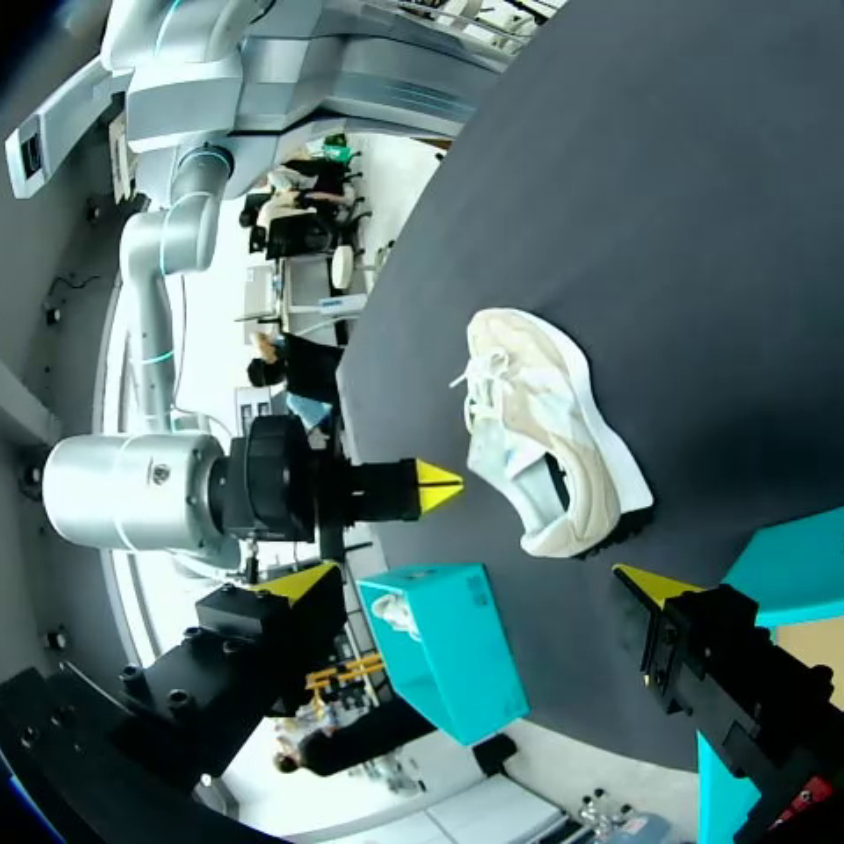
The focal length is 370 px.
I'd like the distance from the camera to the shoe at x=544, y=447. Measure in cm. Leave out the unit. 30.3
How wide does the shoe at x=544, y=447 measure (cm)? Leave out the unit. 13.3
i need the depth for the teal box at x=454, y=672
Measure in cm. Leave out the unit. 48.5
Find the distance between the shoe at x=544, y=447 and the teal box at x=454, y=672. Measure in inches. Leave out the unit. 16.2
